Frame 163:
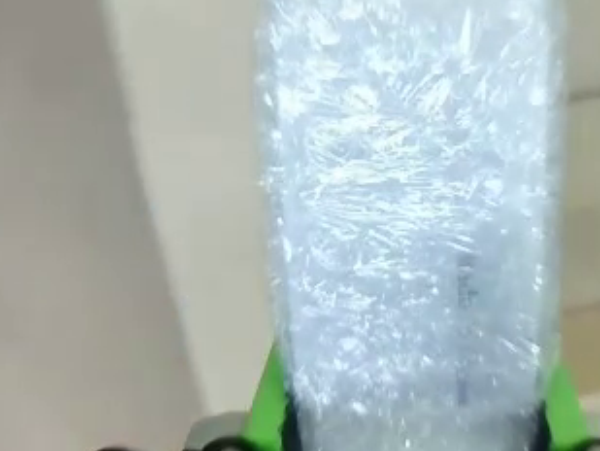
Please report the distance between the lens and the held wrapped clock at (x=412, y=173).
114 mm
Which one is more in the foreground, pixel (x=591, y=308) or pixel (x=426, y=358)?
Pixel (x=426, y=358)
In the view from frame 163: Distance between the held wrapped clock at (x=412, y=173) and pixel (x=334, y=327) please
32 mm
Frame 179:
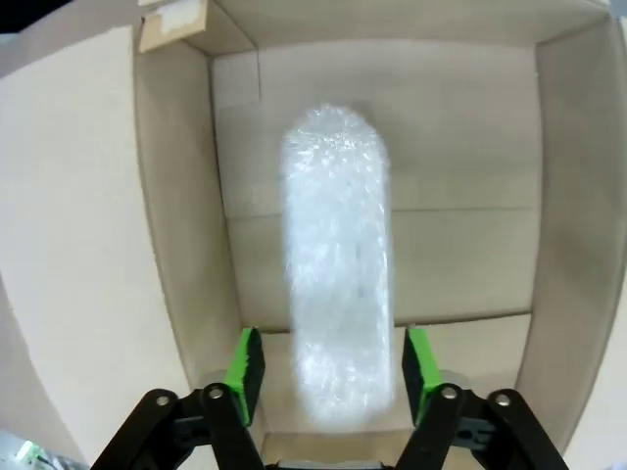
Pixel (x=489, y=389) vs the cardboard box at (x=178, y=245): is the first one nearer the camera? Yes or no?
No
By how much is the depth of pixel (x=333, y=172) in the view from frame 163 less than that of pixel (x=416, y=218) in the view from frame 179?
133 mm
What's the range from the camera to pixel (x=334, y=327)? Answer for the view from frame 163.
126 mm
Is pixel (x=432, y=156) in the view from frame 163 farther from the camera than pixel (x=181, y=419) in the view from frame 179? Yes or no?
Yes
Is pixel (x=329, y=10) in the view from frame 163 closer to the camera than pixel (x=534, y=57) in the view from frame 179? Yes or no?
Yes
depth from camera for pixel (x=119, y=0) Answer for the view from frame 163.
284 mm
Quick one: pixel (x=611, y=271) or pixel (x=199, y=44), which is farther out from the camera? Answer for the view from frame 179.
Pixel (x=199, y=44)
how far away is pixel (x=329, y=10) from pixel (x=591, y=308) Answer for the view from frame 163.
337 mm
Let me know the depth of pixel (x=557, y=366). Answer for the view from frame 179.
217 mm
